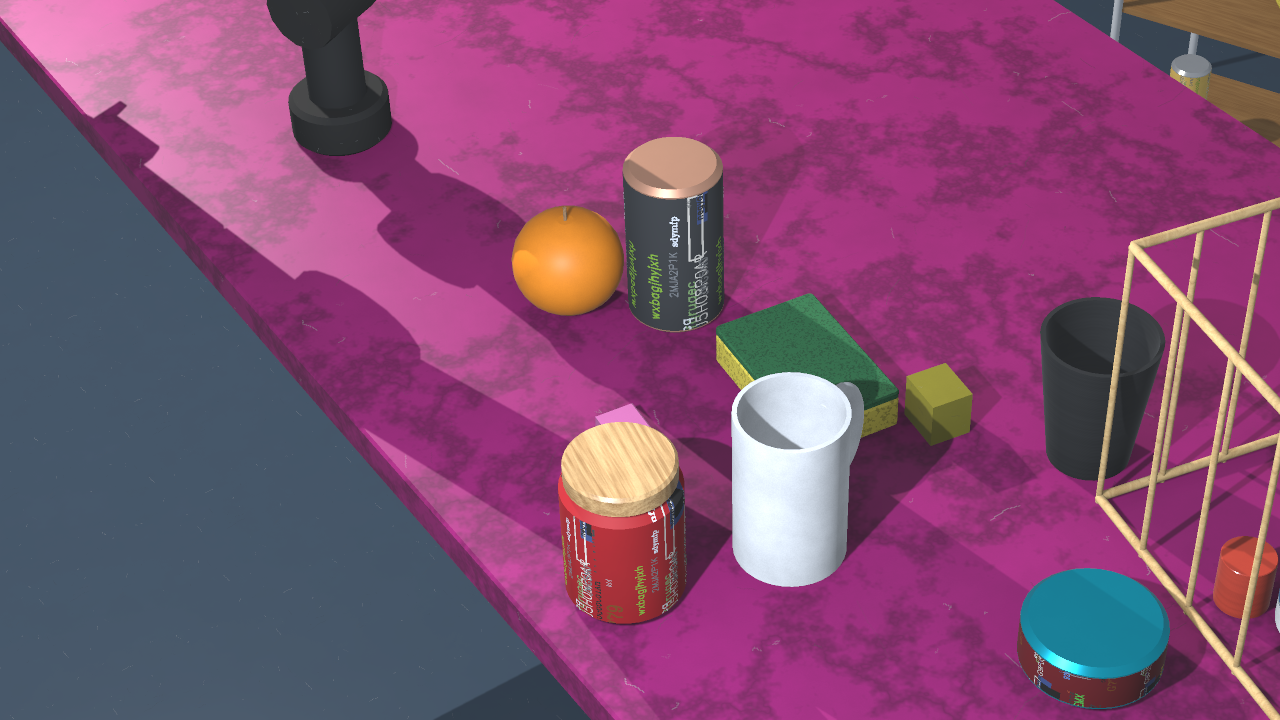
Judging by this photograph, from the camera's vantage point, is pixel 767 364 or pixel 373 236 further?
pixel 373 236

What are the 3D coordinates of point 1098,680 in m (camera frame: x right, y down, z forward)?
(0.258, 0.180, 1.340)

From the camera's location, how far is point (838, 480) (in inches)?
55.06

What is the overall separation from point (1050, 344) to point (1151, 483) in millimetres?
121

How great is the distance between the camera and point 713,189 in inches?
61.08

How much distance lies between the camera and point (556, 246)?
1.591 meters

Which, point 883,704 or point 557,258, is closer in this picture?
point 883,704

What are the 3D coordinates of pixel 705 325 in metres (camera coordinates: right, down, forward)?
(0.045, -0.024, 1.625)

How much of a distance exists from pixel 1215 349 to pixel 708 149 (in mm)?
365

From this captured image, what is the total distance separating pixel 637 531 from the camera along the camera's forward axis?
136.4cm

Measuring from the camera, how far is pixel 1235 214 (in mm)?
1367

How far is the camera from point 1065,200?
1717 mm

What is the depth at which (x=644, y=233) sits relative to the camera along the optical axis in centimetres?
156.7

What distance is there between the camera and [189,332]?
3.049 meters

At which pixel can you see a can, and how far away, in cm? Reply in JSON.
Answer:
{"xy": [1093, 638], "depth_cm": 135.5}

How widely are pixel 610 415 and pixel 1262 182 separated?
533mm

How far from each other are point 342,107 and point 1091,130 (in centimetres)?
55.9

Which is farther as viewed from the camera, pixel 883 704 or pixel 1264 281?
pixel 1264 281
